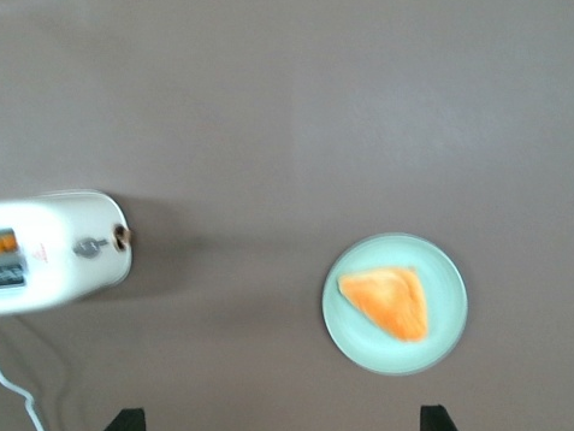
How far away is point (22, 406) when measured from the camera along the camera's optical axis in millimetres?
741

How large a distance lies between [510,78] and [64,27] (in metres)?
0.62

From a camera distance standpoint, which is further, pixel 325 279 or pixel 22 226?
pixel 325 279

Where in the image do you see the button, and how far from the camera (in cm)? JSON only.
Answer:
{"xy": [122, 237], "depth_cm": 65.5}

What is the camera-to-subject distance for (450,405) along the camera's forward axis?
0.66m

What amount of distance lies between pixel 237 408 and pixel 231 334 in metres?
0.12

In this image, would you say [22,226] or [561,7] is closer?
[22,226]

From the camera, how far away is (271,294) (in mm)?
679

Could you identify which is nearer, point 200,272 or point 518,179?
point 518,179

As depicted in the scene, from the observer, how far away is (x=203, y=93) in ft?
2.18

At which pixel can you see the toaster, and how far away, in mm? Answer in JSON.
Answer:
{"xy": [59, 254], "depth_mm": 538}

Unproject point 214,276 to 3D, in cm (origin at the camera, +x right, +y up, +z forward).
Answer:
(-10.5, -9.0, 68.6)

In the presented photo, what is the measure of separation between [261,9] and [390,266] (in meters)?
0.39

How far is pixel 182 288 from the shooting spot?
2.275 feet

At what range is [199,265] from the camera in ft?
2.25

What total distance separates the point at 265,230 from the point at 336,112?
0.19 m

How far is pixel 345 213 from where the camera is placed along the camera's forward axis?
0.66m

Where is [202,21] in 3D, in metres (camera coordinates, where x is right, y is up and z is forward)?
(-0.114, 0.264, 0.655)

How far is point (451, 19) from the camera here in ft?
2.02
